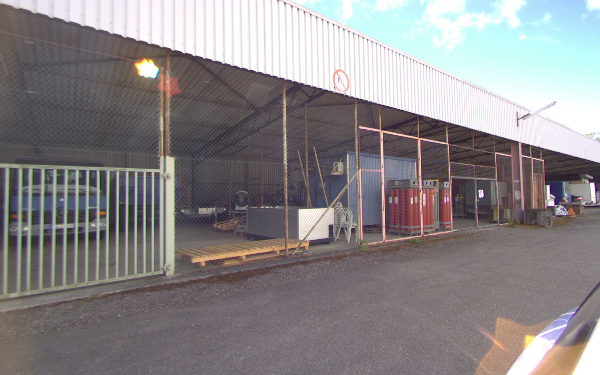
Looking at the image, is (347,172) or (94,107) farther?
(94,107)

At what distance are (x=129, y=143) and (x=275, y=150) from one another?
28.8ft

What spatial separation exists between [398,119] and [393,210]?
7.12 m

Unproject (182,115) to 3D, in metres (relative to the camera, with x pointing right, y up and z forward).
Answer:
(-4.95, 2.87, 13.48)

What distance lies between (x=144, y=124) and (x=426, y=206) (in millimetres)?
12382

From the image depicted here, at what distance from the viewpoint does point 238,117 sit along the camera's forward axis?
14.2m

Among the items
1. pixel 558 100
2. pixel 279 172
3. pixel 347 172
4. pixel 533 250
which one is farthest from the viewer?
pixel 279 172

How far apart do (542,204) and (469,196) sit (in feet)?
11.2

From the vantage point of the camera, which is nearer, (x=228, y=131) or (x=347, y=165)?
(x=347, y=165)

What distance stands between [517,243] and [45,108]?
1666 centimetres

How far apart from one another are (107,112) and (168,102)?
8.43m

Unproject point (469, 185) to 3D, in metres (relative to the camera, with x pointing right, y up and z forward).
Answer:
(10.06, -0.10, 17.94)

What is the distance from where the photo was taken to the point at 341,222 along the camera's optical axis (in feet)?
30.6

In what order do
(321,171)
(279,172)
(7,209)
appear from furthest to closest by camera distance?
1. (279,172)
2. (321,171)
3. (7,209)

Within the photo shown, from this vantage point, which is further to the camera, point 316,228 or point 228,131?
point 228,131

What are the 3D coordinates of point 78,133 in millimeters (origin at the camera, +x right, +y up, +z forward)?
(-10437, 2325, 14887)

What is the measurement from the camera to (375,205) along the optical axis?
1161cm

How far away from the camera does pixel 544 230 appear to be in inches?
473

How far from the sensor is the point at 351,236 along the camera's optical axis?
1032 cm

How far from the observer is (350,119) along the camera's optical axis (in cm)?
1576

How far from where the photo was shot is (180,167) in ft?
63.6

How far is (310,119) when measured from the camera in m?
15.0

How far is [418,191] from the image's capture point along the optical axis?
10491 millimetres
